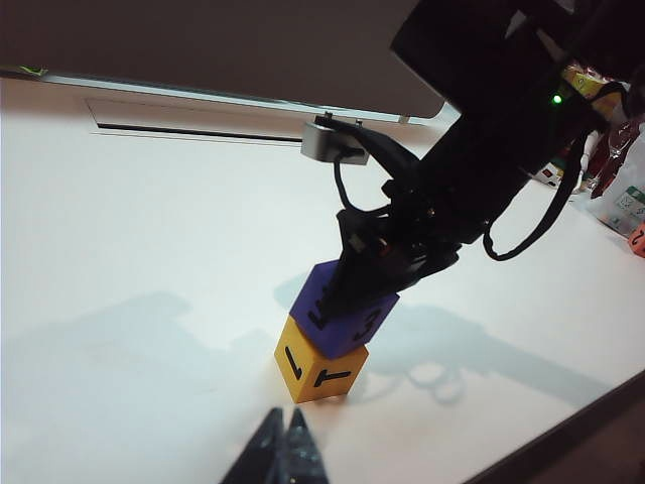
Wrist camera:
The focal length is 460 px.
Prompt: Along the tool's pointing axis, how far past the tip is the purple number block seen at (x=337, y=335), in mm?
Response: 192 mm

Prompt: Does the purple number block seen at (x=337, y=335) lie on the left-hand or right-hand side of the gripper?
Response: right

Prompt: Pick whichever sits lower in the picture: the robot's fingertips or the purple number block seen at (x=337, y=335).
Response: the robot's fingertips

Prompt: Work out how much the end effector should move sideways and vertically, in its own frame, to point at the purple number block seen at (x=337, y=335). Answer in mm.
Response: right 12 mm, down 139 mm

